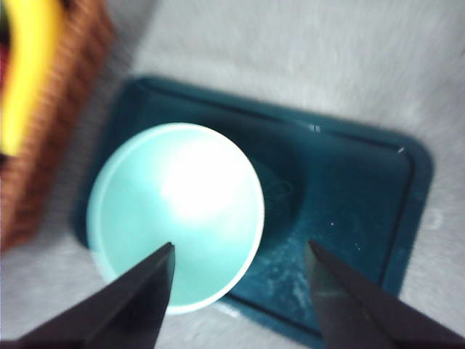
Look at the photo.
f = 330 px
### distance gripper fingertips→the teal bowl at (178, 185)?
Close to 157 millimeters.

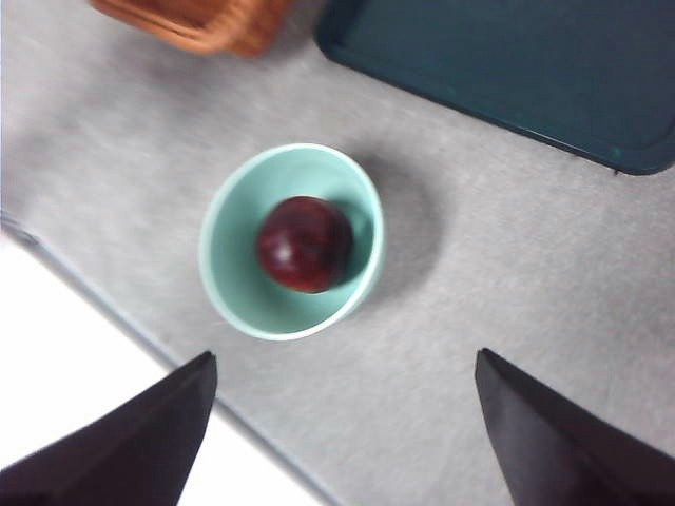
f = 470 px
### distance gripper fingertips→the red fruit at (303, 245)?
Close to 159 millimeters.

